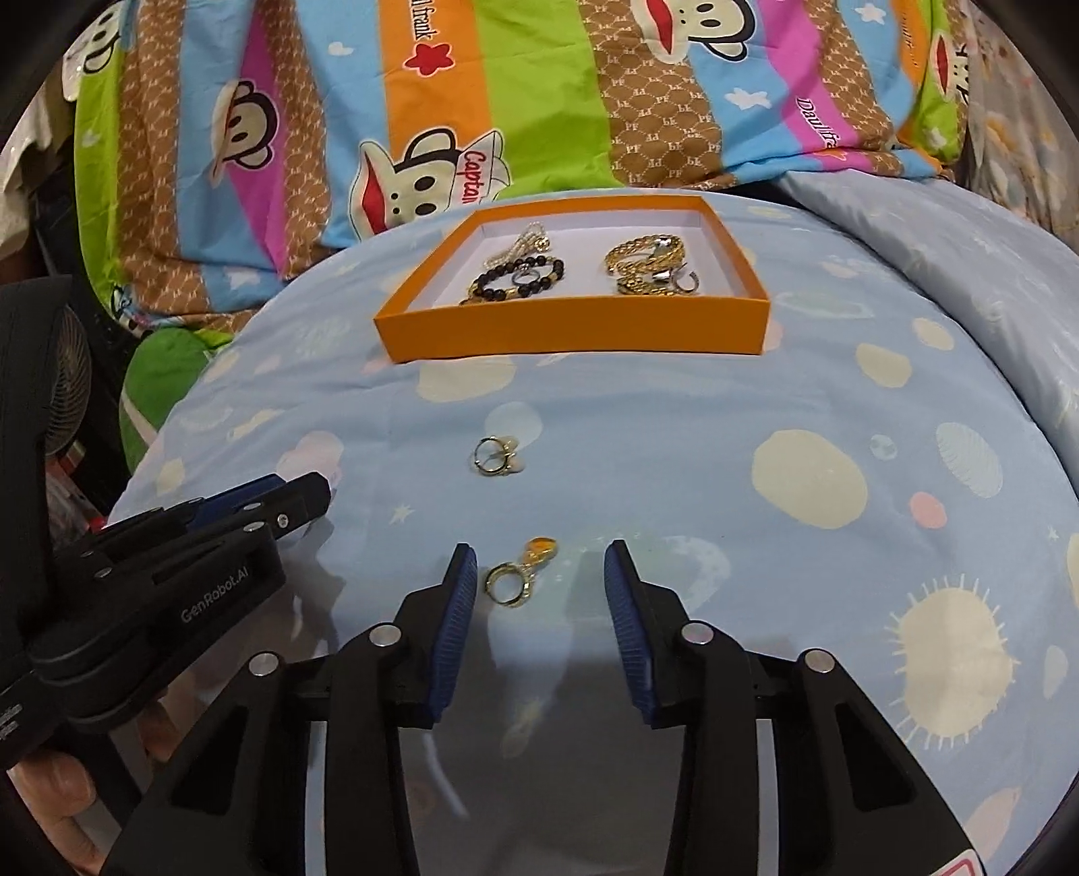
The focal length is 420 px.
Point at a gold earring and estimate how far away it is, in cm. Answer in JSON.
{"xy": [496, 457], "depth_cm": 16.9}
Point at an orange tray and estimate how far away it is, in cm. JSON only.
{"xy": [574, 331], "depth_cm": 19.9}
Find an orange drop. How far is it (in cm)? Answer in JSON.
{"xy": [520, 573], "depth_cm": 13.2}
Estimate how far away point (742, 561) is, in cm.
12.1
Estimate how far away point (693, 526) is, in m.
0.134
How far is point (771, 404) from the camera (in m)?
0.162
